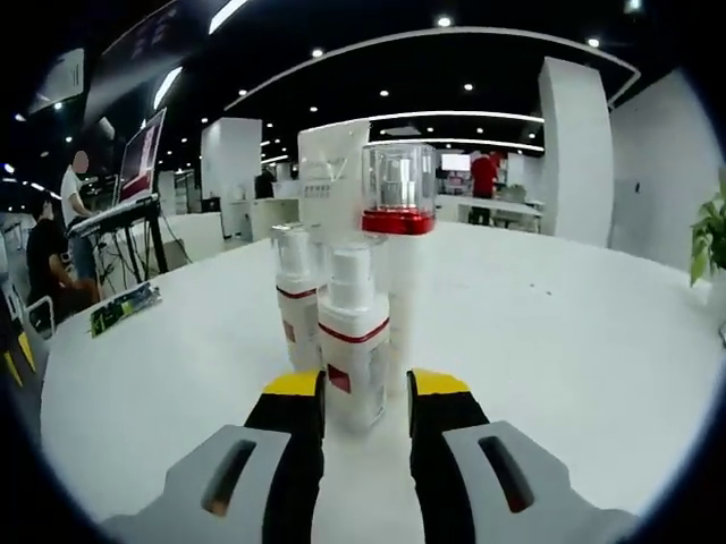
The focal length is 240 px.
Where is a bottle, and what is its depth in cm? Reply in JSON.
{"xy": [352, 308], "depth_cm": 9.9}
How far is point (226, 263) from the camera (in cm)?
47.3
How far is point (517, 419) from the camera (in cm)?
12.1
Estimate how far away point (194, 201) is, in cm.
416.4
